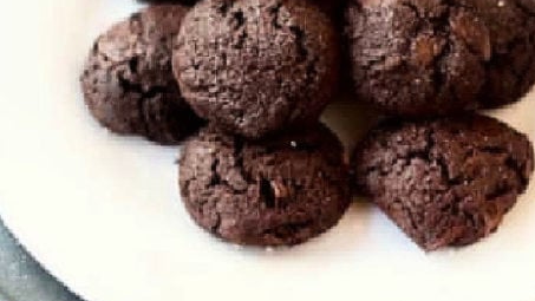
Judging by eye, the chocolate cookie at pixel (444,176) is 30 inches from the camera.
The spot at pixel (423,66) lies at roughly 31 inches from the camera.
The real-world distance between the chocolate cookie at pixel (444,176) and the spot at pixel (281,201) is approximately 2 inches.
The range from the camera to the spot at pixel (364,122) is 32 inches.
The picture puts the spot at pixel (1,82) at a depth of 32 inches.
